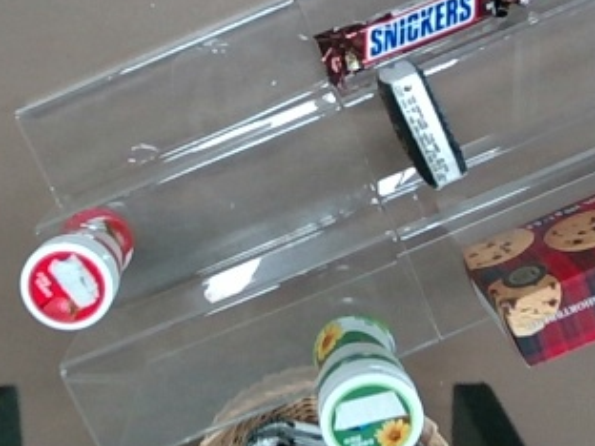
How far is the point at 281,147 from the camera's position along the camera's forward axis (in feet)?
1.90

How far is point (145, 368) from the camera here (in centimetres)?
51.1

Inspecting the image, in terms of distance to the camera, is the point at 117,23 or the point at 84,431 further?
the point at 84,431

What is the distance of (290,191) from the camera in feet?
1.93

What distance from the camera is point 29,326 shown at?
613 millimetres

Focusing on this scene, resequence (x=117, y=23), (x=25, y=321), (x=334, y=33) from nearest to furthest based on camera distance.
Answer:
(x=334, y=33) < (x=117, y=23) < (x=25, y=321)

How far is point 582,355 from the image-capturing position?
634 millimetres

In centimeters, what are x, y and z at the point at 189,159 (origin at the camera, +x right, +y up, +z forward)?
(-8.2, 4.9, 57.3)

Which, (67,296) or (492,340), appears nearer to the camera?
(67,296)

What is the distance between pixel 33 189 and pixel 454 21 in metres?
0.34

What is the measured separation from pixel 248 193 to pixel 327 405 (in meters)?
0.26

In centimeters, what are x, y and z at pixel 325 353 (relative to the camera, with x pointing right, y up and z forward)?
(1.4, -6.6, 40.0)

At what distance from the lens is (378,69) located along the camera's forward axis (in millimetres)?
491

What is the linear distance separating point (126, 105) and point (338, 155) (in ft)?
0.54

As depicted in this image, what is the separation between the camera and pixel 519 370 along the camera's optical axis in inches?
25.11

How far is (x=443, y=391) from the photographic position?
641 millimetres

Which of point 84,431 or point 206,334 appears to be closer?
point 206,334

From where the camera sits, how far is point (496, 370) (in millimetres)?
637

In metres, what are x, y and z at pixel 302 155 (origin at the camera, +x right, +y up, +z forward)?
(0.004, 0.052, 0.581)

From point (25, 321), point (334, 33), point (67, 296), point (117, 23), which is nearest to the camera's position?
point (67, 296)

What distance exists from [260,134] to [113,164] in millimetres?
115

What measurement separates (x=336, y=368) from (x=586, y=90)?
33.7 cm
